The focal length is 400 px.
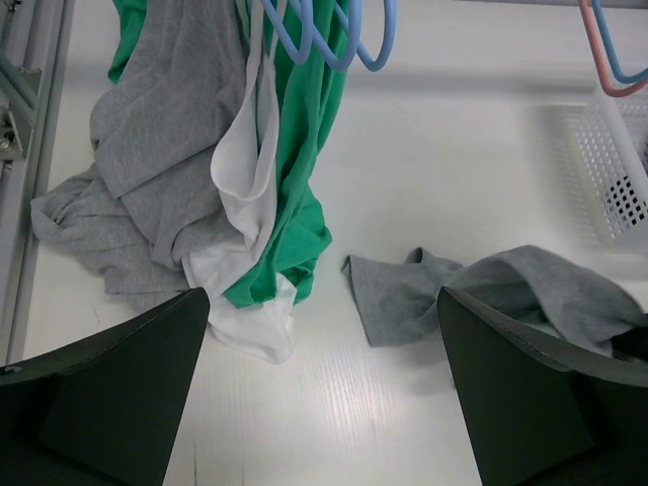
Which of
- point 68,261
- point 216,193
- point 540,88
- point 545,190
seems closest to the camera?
point 216,193

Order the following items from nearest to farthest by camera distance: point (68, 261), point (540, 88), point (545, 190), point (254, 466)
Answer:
point (254, 466) → point (68, 261) → point (545, 190) → point (540, 88)

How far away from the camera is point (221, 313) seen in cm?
36.7

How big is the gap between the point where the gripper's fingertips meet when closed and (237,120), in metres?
0.14

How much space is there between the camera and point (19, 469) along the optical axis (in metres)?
0.06

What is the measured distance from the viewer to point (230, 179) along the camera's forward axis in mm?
260

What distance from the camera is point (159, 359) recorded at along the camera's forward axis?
0.11 metres

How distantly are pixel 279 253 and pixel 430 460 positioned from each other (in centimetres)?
25.0

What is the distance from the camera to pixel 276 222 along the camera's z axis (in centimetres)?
29.5

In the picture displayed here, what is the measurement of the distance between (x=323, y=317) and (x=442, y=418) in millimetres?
159

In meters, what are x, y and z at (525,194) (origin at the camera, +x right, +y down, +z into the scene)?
(0.266, -0.072, 0.525)

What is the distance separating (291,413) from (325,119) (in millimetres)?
281

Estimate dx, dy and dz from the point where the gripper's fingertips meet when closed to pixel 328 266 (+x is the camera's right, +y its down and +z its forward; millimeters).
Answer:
(4, 2, 298)

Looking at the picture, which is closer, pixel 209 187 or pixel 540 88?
pixel 209 187

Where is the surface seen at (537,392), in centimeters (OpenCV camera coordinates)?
(4.3, 2.9, 8.1)

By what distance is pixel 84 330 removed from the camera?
1.268 feet

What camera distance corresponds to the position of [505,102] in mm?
585

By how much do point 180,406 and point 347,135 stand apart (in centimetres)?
45.1

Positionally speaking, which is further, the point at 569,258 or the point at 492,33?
the point at 492,33

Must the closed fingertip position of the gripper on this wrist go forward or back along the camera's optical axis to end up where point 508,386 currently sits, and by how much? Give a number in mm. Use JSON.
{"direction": "back", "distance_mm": 56}

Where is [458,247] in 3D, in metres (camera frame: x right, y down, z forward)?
(0.160, -0.002, 0.480)

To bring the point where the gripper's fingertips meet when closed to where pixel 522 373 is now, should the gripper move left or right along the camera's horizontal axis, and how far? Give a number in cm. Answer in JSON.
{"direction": "right", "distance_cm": 4.5}

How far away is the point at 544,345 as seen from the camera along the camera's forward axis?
8.9 centimetres

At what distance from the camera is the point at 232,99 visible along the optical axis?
278 mm

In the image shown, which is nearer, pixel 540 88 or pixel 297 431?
pixel 297 431

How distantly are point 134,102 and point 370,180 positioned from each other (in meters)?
0.27

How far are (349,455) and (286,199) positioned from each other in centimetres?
25.6
